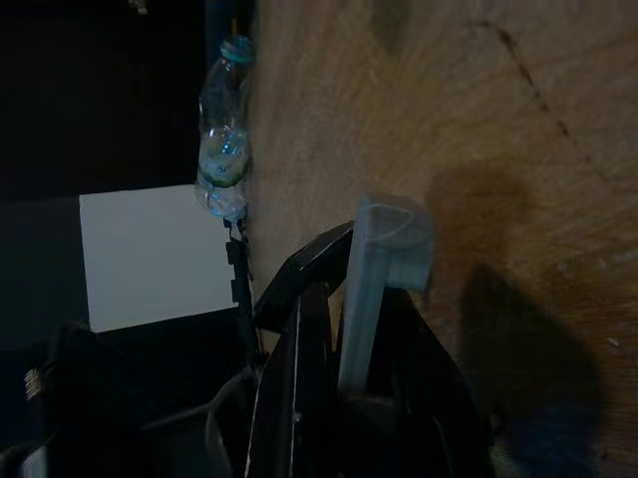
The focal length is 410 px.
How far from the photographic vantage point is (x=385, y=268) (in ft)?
0.220

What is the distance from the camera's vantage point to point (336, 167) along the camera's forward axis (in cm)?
19.0

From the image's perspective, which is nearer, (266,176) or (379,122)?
(379,122)

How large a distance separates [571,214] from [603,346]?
0.024 m

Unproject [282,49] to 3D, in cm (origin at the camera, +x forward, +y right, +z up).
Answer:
(25.0, -2.2, 11.5)

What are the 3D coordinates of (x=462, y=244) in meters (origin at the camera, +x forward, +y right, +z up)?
(0.105, 0.037, -0.003)

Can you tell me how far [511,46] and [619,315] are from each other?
0.054m

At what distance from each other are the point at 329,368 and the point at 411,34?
0.092 m

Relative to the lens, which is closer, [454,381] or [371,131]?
[454,381]

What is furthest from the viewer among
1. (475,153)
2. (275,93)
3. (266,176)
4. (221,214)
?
(221,214)

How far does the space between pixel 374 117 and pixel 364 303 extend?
0.304 feet

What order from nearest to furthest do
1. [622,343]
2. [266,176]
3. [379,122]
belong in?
[622,343] → [379,122] → [266,176]

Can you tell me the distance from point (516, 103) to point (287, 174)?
0.226 metres

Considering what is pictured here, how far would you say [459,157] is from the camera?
10.0 cm

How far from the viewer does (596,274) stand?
0.071 meters

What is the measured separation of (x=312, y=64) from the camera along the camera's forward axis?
0.198 m

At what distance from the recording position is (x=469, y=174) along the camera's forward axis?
3.83 inches

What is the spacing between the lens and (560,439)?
0.083 m

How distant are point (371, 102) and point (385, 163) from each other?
0.076 feet

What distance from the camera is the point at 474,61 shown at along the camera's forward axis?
3.50 inches

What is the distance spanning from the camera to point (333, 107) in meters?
0.181

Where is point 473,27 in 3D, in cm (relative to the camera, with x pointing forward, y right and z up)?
(8.7, 3.3, 4.5)

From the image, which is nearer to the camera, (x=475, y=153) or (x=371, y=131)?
(x=475, y=153)
